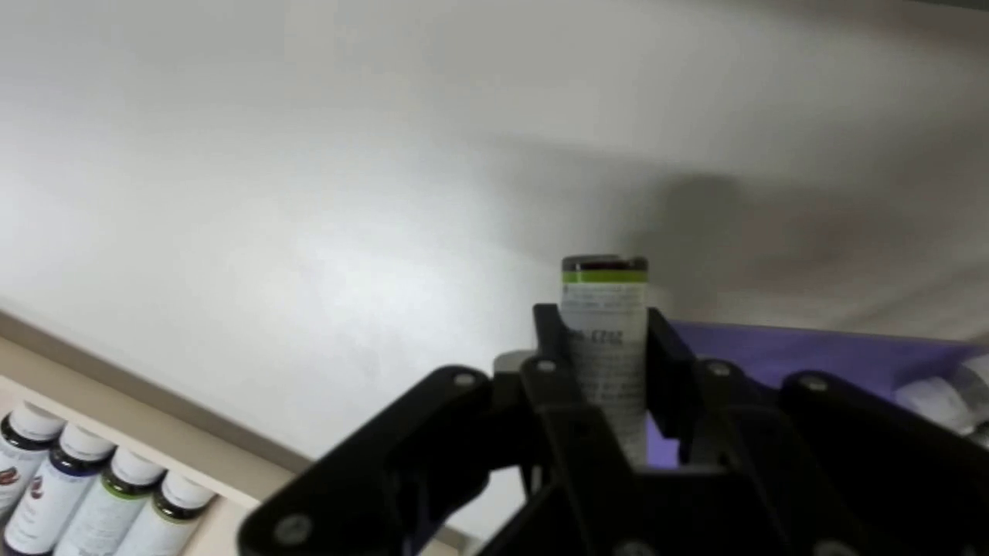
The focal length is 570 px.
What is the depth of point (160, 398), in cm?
25.3
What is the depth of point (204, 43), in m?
0.220
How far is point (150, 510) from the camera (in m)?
0.241
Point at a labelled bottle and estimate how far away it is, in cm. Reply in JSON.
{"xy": [118, 495], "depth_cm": 24.0}
